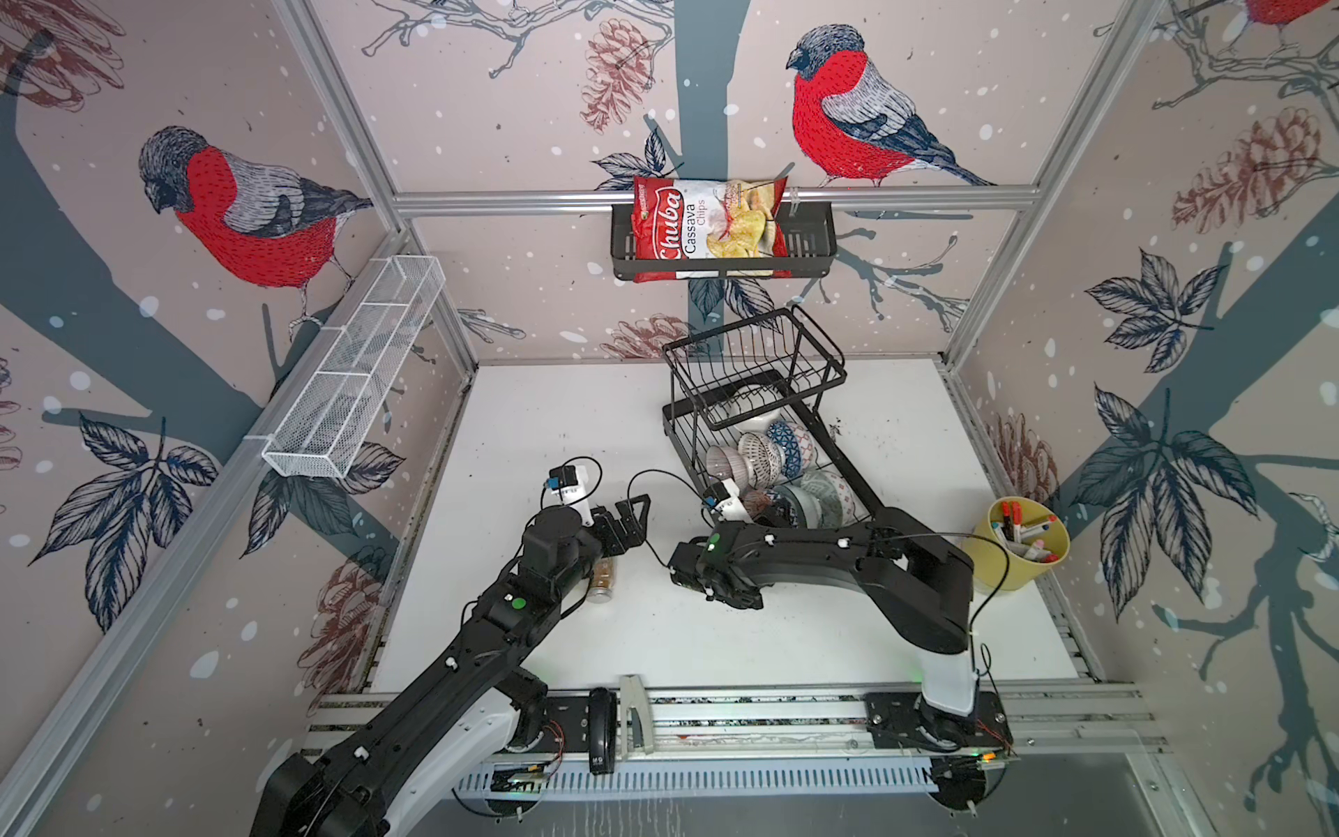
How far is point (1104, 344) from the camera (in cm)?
80.5
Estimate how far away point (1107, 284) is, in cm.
80.5
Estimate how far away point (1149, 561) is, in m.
0.745
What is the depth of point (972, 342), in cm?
119.9
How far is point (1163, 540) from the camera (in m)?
0.722
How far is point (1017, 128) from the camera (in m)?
0.873
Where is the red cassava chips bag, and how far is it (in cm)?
(674, 218), 88.9 cm
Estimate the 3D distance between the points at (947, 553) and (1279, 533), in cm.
41.8
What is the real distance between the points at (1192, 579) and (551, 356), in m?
1.231
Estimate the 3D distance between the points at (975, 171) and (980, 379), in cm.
46.8
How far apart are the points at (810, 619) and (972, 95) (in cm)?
91.1
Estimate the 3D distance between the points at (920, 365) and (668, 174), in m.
0.744
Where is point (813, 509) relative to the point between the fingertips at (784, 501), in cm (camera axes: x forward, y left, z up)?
4.1, -5.8, -2.1
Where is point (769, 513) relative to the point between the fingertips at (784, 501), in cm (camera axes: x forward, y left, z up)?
-9.3, 4.1, 0.1
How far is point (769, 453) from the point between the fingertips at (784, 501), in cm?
11.2
